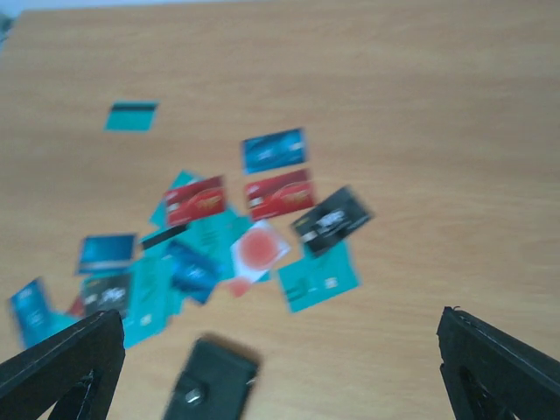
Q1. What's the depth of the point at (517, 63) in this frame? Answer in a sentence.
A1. The point at (517, 63) appears at a camera distance of 42.5 centimetres.

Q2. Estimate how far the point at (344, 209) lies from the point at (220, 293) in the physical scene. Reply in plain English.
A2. Straight-line distance, the point at (220, 293) to the point at (344, 209): 17.9 centimetres.

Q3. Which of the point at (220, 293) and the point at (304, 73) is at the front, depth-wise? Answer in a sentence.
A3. Between the point at (220, 293) and the point at (304, 73), the one that comes first in depth is the point at (220, 293).

